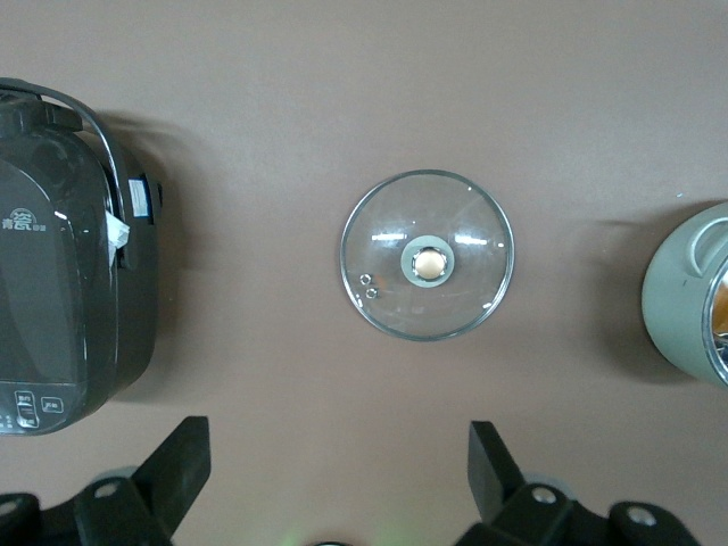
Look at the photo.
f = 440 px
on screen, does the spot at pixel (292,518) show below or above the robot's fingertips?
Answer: below
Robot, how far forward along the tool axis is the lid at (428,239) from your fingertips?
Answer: approx. 43.0cm
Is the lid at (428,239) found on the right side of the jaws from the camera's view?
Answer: yes
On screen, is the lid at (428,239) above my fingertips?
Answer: yes
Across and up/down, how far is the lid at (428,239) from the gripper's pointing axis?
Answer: 9.0cm right and 7.6cm up
